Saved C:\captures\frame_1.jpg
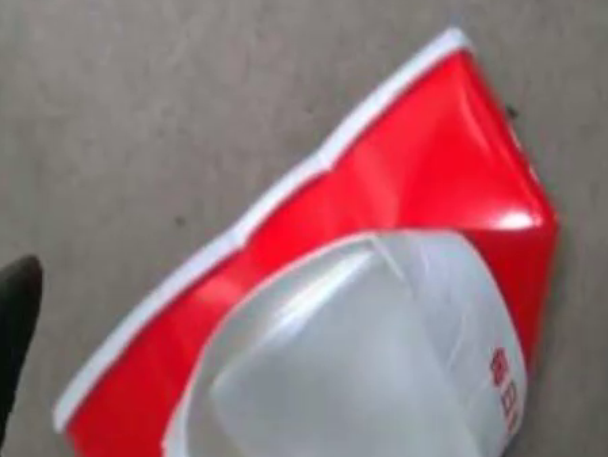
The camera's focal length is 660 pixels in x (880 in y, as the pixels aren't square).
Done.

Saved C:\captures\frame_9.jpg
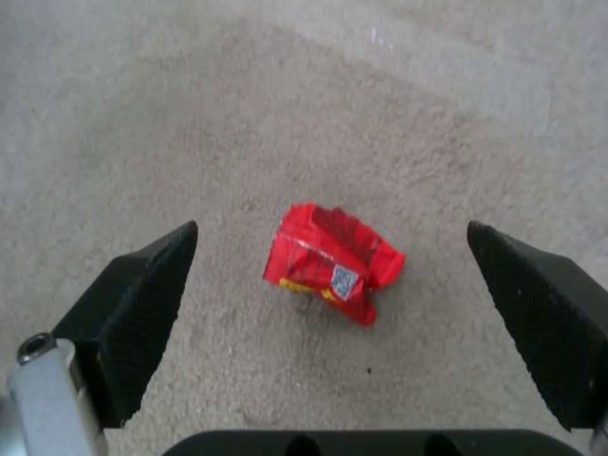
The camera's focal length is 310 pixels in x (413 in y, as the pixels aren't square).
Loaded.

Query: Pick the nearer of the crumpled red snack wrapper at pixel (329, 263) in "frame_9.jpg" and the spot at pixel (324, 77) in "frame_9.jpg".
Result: the crumpled red snack wrapper at pixel (329, 263) in "frame_9.jpg"
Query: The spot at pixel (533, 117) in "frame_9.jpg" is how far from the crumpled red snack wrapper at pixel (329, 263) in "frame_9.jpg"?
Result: 178 millimeters
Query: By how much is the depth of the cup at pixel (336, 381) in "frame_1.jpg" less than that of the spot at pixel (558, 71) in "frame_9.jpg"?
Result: 75 millimeters
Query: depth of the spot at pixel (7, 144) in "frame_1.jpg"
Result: 253 millimeters
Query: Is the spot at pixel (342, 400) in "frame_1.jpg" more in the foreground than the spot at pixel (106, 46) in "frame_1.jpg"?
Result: yes
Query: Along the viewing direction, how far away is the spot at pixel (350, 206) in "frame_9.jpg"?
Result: 213 millimeters
